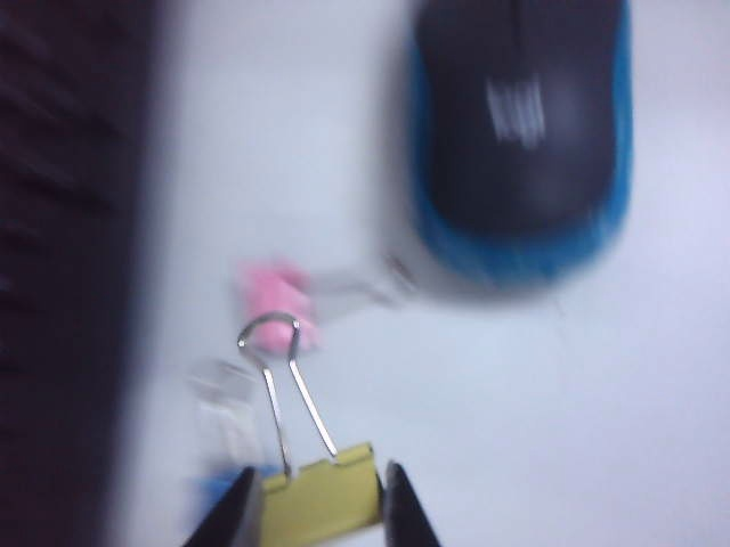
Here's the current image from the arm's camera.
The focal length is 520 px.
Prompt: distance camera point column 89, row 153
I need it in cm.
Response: Point column 89, row 153 sits about 16 cm away.

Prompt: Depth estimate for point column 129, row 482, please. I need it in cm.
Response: The depth is 17 cm.

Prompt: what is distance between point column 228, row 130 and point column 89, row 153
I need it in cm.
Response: About 4 cm, straight-line.

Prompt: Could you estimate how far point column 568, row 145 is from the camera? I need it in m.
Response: 0.12 m from the camera.

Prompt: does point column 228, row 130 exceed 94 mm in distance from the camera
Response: yes

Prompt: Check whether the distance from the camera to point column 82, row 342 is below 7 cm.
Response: no

